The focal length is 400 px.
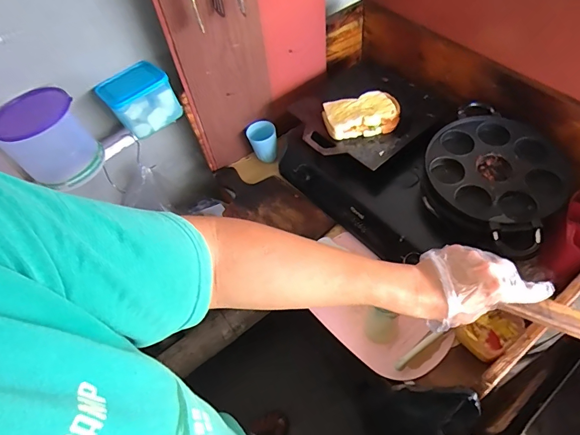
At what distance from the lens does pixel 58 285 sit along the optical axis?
0.252 m

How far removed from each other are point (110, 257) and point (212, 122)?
2.560 feet

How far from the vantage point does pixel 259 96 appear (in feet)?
3.443

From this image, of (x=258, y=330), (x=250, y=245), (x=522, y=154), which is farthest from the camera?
(x=258, y=330)

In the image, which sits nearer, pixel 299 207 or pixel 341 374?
pixel 299 207

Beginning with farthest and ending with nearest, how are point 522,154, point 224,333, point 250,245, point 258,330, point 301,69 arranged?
1. point 258,330
2. point 224,333
3. point 301,69
4. point 522,154
5. point 250,245

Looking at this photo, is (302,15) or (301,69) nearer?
(302,15)

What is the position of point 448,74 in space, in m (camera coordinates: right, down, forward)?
(0.402, -0.363, 0.971)

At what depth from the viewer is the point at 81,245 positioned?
27.5 centimetres

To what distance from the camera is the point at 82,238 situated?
279mm

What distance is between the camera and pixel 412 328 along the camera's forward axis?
782 mm

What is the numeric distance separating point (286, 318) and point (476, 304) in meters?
1.221

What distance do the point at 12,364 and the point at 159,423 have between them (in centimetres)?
10.7

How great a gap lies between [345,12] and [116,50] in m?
0.595

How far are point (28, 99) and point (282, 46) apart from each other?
21.80 inches

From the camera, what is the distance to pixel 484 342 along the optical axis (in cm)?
71.8

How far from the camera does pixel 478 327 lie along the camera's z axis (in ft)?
2.365

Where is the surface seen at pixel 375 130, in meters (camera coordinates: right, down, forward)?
(0.199, -0.201, 0.901)

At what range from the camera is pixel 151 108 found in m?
0.884

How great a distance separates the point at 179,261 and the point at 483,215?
61.8 cm

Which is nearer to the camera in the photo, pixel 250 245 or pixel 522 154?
pixel 250 245

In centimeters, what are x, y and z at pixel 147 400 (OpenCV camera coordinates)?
(-9.6, 12.5, 27.9)

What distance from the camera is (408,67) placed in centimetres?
101.8
